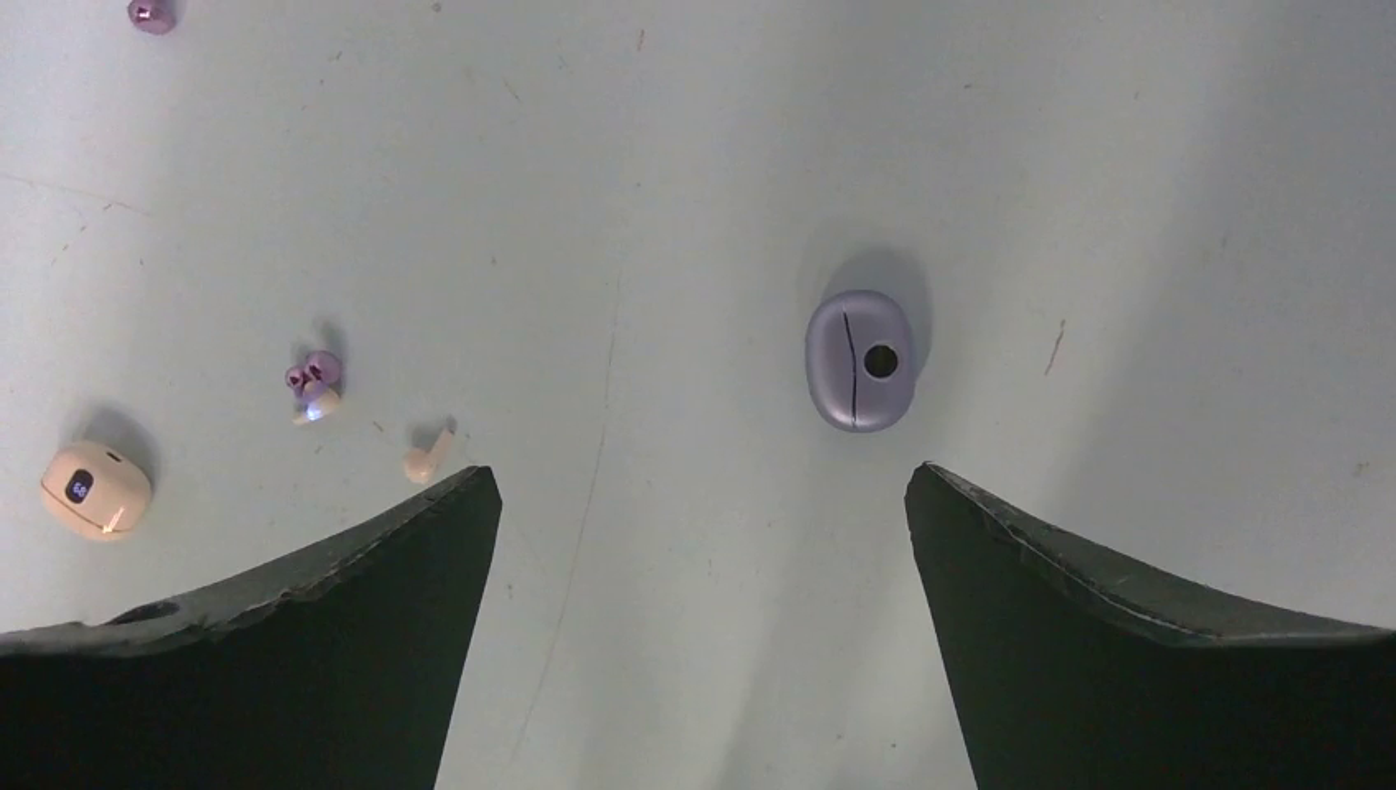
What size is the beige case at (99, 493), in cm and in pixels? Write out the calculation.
True size ≈ 5.1 cm
Edges: (52, 464), (138, 518)
Size in pixels = √((138 - 52)² + (518 - 464)²) = 102 px
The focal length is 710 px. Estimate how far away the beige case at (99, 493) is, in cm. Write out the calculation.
Distance = focal length × true size / size in pixels = 710 × 5.1 / 102 = 35.5 cm
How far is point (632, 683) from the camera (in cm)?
36.2
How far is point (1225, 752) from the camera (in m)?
0.061
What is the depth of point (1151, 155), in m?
0.308
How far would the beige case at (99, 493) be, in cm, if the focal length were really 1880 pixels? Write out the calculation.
Distance = focal length × true size / size in pixels = 1880 × 5.1 / 102 = 94.0 cm
